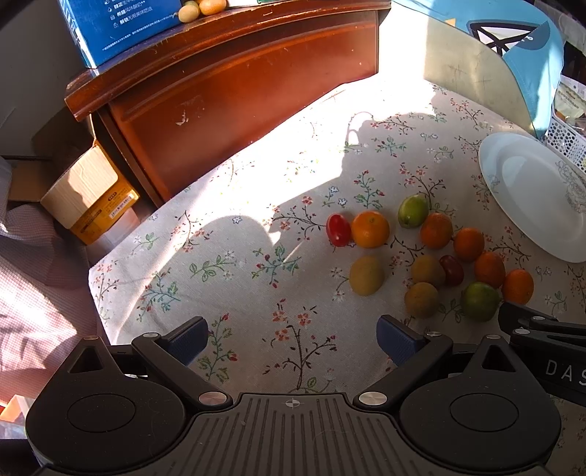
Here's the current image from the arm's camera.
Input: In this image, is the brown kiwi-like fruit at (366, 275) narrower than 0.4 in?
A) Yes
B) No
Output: B
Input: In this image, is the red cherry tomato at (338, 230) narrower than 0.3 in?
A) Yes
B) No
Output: B
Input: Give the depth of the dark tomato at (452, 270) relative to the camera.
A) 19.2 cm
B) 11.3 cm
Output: A
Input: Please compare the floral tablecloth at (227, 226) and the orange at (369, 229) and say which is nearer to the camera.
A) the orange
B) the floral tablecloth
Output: A
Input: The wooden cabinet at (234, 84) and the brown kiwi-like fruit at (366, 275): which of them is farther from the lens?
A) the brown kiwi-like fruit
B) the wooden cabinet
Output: B
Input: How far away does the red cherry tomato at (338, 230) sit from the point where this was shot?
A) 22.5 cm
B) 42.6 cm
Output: A
